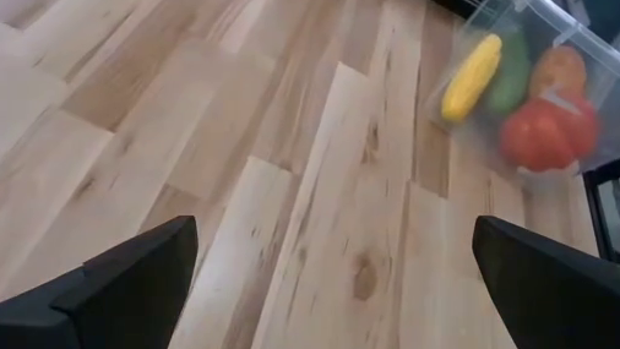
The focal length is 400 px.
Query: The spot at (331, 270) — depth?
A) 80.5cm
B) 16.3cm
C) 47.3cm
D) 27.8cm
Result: D)
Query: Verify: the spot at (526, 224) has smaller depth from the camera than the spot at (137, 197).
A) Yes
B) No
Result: B)
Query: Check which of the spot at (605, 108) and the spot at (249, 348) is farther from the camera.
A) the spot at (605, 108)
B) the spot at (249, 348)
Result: A)
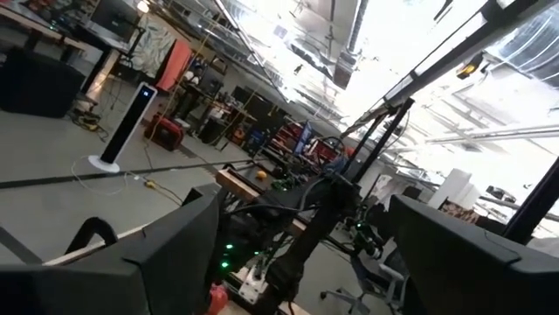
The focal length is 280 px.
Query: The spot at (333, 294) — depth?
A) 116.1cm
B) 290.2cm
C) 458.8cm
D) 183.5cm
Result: B)
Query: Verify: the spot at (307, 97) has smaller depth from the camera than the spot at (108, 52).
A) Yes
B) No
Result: B)
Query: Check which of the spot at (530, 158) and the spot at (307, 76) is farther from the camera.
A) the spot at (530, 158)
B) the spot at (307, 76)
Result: B)
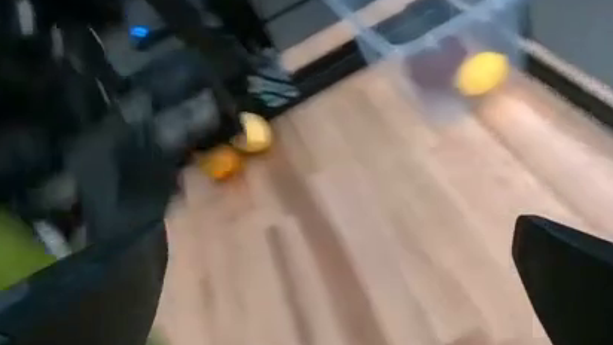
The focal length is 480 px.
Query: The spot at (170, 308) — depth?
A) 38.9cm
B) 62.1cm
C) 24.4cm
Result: B)
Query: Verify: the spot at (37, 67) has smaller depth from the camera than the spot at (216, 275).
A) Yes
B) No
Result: A)
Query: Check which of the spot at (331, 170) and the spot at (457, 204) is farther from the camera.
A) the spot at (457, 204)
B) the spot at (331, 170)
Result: B)
